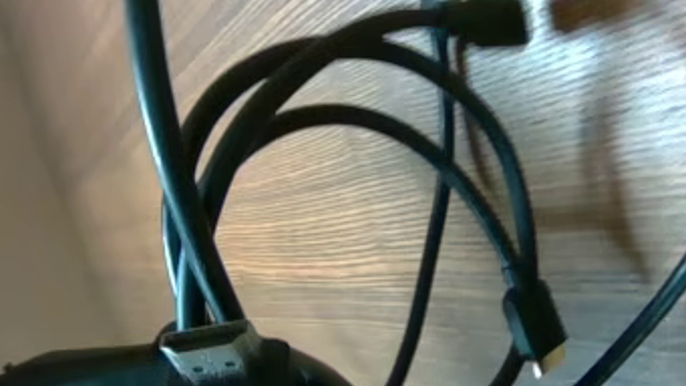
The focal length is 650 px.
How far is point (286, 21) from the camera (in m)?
0.288
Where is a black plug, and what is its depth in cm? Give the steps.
Pixel: (487, 15)
Edges: (447, 21), (526, 21)
Size in pixels = 526 − 447 = 79 px
Real size ≈ 2.3 cm
Depth = focal length × real size / size in pixels = 650 × 2.3 / 79 = 18.9 cm
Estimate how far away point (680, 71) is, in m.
0.163
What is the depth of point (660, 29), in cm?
16.3
